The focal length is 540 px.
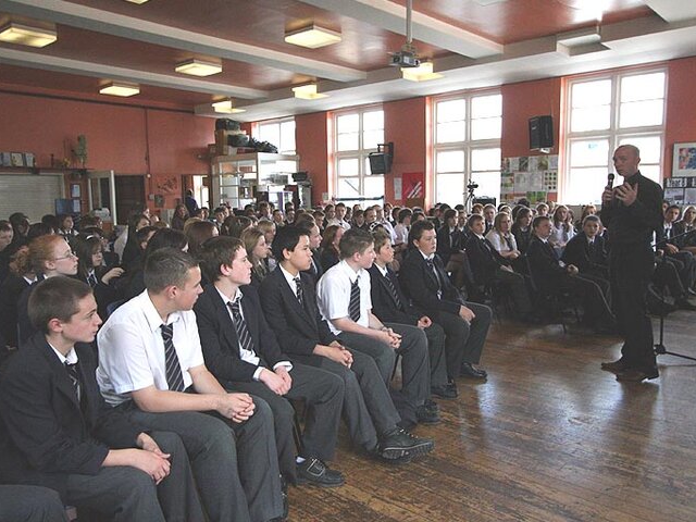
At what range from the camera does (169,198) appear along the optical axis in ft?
46.4

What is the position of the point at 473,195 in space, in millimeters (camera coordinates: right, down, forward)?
(2589, -1357, 11226)

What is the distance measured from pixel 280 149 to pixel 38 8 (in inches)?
366

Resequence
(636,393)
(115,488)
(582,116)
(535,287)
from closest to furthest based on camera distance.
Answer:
(115,488), (636,393), (535,287), (582,116)

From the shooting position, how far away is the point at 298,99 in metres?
12.2

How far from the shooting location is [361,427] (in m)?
2.80

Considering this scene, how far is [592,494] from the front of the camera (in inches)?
100

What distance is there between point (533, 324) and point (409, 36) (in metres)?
3.53

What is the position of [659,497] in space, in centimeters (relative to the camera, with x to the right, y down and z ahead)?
(143, 109, 251)

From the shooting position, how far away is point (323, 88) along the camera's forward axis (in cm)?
1134

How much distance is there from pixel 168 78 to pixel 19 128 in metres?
3.55

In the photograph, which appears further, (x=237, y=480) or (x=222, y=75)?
(x=222, y=75)

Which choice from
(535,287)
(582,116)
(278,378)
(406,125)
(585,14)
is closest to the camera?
(278,378)

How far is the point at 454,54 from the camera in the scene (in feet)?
30.8

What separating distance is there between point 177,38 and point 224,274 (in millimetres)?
6332

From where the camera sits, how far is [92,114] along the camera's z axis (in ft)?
41.4

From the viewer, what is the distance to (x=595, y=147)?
10258 millimetres

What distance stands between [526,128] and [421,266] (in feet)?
25.4

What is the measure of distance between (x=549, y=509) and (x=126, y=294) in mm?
2564

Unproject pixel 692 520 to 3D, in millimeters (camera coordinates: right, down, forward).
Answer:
(1472, 1109, 2330)

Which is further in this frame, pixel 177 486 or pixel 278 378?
pixel 278 378

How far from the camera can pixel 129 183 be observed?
13516 mm

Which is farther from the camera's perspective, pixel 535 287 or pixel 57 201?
pixel 57 201
